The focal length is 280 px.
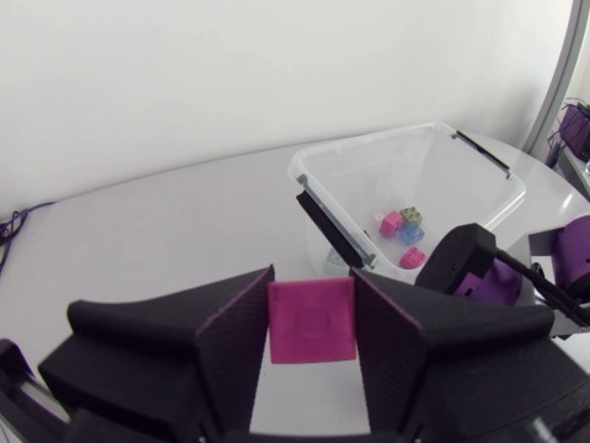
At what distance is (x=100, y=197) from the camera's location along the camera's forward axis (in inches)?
19.52

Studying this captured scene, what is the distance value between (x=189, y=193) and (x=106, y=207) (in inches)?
7.46

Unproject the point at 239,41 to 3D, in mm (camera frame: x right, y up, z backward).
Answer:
(-109, 329, -430)

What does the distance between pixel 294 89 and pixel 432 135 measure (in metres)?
0.30

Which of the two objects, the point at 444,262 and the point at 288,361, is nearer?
the point at 288,361

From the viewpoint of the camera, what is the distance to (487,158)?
12.96 inches

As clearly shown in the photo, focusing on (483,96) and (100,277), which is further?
(483,96)

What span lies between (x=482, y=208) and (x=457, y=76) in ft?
1.83

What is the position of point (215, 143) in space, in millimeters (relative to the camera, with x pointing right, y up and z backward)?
(-173, 166, -570)

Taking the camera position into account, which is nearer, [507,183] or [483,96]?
[507,183]

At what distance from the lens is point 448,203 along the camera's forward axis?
419 millimetres

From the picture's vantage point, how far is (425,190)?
1.480 ft

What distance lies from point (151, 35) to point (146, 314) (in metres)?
0.51

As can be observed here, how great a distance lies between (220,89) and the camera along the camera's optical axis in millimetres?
488

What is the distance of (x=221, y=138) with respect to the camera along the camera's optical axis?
568mm

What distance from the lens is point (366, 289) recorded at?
3.22 inches

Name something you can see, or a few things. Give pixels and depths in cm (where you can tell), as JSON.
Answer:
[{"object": "clear container", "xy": [484, 176]}, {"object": "red brick", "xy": [311, 321], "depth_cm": 9.7}]

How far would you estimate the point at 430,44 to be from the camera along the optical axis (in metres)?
0.56
